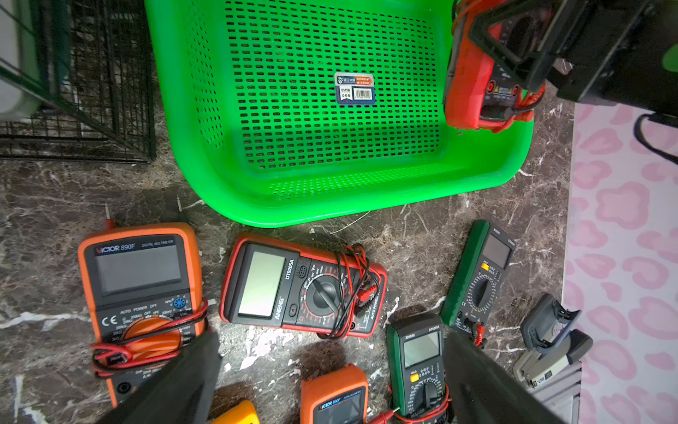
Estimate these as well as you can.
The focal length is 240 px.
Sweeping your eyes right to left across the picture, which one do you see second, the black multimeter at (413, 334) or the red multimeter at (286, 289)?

the red multimeter

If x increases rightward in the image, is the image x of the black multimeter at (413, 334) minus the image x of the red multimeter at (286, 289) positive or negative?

positive

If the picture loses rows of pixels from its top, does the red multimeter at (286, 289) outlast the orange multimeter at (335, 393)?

no

